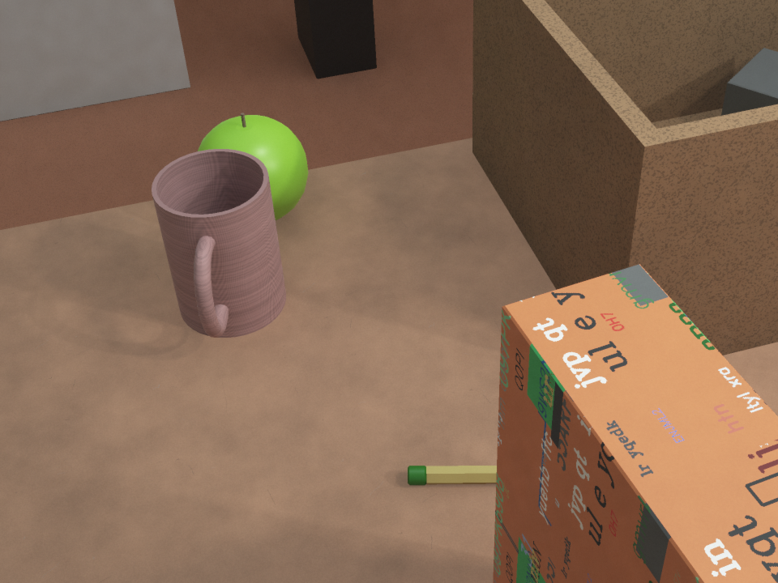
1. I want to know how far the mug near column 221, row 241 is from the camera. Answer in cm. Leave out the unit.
63.7
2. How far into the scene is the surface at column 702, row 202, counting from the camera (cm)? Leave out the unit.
56.7
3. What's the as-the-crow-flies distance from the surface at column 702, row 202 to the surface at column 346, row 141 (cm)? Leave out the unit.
190.6
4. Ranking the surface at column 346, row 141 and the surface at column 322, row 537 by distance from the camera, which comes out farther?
surface at column 346, row 141
